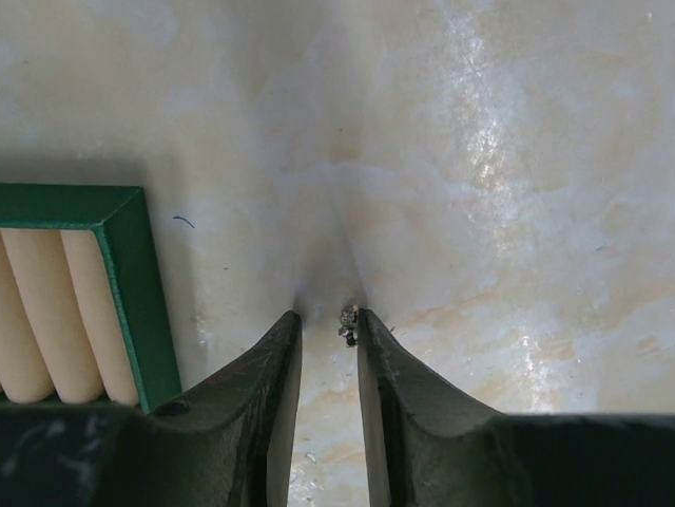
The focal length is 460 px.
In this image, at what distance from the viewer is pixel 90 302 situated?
12.5cm

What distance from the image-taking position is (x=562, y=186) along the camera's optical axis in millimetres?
127

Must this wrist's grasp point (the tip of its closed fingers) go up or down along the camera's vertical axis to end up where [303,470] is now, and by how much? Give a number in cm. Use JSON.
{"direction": "down", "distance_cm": 6.8}

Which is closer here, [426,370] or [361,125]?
[426,370]

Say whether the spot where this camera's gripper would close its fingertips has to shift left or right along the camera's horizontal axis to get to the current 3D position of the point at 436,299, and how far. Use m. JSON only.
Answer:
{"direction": "right", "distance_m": 0.034}

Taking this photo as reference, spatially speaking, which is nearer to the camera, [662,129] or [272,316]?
[662,129]

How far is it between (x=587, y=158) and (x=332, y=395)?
0.371ft

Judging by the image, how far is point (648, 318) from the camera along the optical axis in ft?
0.483

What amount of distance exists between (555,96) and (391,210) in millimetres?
51

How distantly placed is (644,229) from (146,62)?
0.479 ft

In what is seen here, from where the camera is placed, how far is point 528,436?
32 millimetres

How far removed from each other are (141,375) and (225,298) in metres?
0.033

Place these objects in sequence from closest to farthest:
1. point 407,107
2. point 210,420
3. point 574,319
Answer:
point 210,420, point 407,107, point 574,319

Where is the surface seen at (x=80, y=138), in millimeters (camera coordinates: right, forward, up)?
(-70, 124, 31)

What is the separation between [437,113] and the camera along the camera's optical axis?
119mm

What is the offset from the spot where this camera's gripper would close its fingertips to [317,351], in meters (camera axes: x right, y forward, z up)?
(-0.004, 0.008, -0.012)

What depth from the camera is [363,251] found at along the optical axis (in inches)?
5.45

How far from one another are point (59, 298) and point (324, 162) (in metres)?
0.083

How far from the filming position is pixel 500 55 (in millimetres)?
112

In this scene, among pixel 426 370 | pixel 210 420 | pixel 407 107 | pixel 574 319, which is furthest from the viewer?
pixel 574 319

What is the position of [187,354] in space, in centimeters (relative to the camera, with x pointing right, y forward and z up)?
(-5.2, 15.9, -3.5)

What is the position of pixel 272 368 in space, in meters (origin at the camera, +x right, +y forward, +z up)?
(-0.014, 0.096, -0.024)

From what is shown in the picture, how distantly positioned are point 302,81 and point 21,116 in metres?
0.076

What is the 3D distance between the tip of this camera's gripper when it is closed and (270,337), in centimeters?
3.5

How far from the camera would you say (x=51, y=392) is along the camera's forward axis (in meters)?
0.144

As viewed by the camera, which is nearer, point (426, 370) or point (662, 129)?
point (426, 370)

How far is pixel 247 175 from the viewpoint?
128mm
